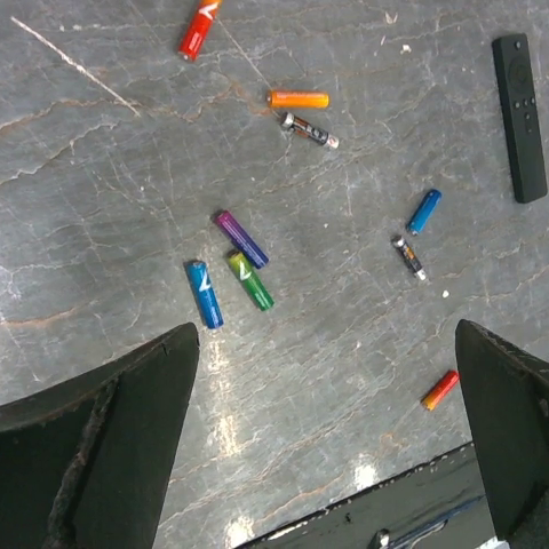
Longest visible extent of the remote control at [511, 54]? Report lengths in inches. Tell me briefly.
Approximately 5.8 inches.
